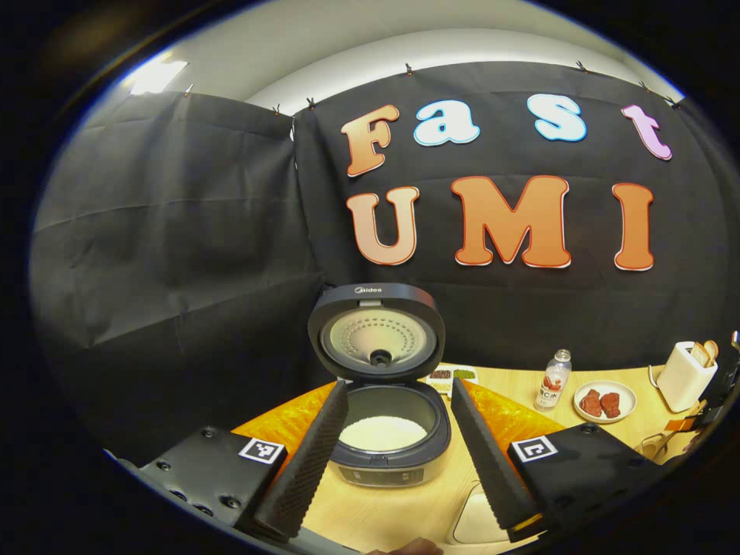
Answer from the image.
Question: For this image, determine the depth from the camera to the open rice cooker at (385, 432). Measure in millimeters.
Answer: 429 millimeters

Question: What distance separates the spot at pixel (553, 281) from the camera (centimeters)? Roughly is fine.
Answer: 56 centimeters

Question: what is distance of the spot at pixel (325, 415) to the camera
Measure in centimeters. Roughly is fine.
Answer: 10 centimeters

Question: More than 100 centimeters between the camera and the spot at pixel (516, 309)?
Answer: No

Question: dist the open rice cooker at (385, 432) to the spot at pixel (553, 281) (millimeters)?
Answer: 625 millimeters

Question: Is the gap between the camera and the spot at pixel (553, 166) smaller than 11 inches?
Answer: No

